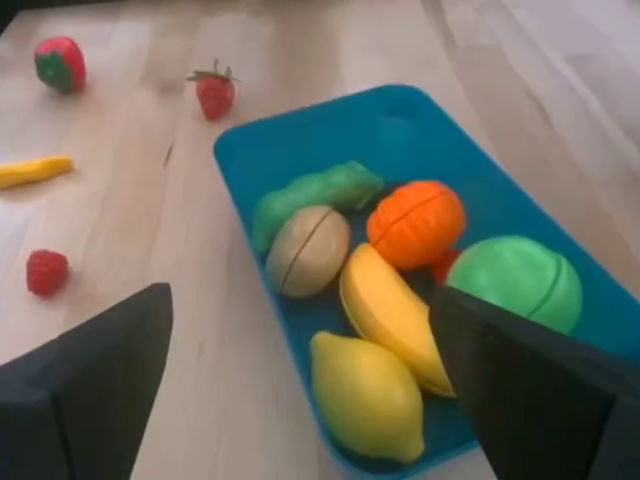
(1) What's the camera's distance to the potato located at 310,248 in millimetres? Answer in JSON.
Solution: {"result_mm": 225}
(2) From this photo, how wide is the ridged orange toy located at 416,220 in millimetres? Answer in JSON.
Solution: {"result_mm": 50}
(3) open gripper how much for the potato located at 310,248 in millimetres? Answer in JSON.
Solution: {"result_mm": 36}
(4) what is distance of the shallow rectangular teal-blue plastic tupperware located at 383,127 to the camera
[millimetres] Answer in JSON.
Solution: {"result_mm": 270}
